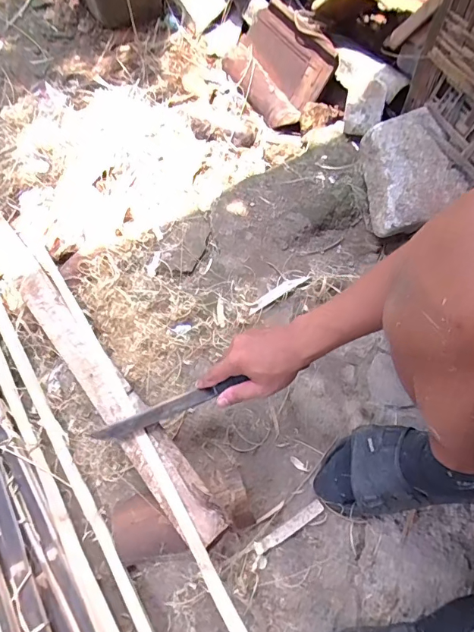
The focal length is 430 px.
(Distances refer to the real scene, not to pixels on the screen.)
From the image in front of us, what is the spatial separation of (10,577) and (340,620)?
0.425 meters

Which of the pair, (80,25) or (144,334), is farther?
(80,25)

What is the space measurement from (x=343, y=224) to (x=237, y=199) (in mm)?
211

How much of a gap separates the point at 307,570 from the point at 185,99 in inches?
38.84

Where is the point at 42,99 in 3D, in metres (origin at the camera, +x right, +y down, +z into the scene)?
(-0.453, -0.507, 1.014)

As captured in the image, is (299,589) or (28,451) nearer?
(299,589)

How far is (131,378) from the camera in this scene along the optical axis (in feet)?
2.255

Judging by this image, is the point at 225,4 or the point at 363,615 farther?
the point at 225,4

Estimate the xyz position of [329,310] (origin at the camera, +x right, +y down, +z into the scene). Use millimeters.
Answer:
(106, -6, 495)

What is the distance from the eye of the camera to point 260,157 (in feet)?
3.119

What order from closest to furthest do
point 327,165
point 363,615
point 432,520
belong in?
point 363,615
point 432,520
point 327,165

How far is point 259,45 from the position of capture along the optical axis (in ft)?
3.347

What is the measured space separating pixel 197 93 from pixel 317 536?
3.166ft

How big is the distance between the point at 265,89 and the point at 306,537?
3.042 ft

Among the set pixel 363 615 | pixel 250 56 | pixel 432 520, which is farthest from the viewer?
pixel 250 56

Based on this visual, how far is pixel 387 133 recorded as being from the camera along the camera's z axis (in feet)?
2.481

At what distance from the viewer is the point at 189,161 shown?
94.5 cm

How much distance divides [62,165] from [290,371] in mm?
721

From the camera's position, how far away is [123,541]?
572 millimetres

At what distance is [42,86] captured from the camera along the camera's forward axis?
3.363 feet

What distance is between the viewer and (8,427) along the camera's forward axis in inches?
25.81

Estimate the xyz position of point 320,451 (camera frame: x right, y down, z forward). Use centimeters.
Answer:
(12.4, 19.9, 64.4)

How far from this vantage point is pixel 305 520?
598 mm
